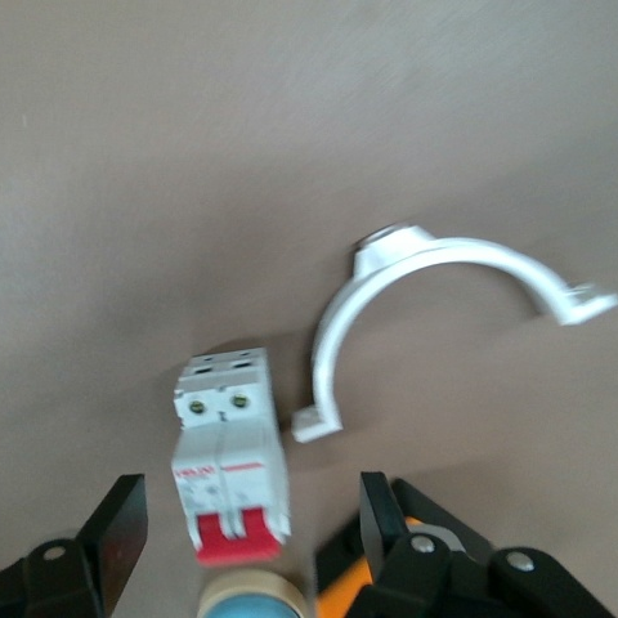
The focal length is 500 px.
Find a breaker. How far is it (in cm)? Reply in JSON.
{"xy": [228, 457], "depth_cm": 18.7}
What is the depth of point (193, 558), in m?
0.28
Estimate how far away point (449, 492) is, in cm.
26.7
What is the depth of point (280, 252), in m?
0.23
